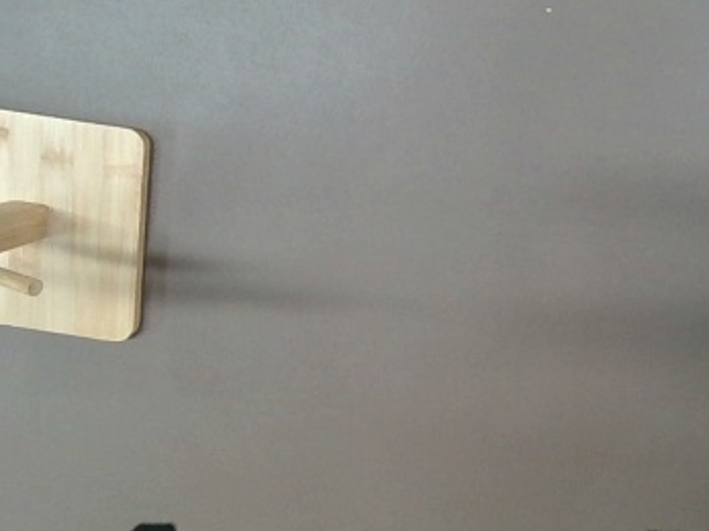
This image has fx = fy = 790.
what is distance of pixel (421, 219) to the camera
A rough figure will do. Tell me briefly. 580 millimetres from the camera.
Let me check the distance from pixel (76, 33) to pixel (235, 374). A rough figure will do. Tell me briefly. approx 272 millimetres
Checking: how far is pixel (76, 33) from my camera right now? A rough figure will do. Answer in a sentence. I'd say 592 millimetres.
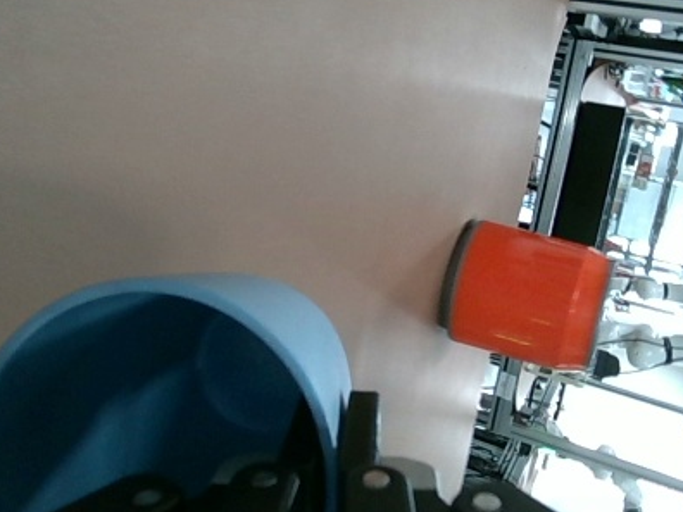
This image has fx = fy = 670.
what is distance of pixel (62, 233) to the camera
A rough figure will do. Tell me briefly. 286 millimetres from the camera.
Let me check the distance from pixel (156, 195) to pixel (9, 469). A rough figure will do. Tell me briefly. approx 203 millimetres
Checking: how far is pixel (361, 21) from my camera right now? A rough figure will do. Answer in a sentence. I'd say 483 millimetres.
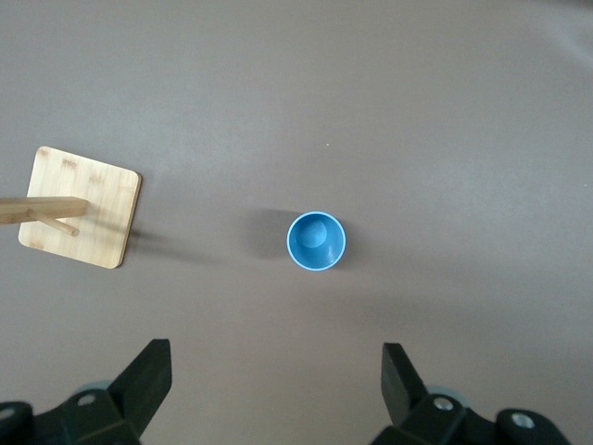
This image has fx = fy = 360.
what is distance of pixel (230, 304) to the camera
A rough figure will do. Tell me briefly. 588 millimetres from the camera.
Let me check the distance from pixel (127, 61) to pixel (182, 294). A rough figure will do. Tell me briefly. approx 376 millimetres
Checking: how far is pixel (133, 375) from my camera right now? A rough figure will do. Answer in a sentence. I'd say 121 millimetres.
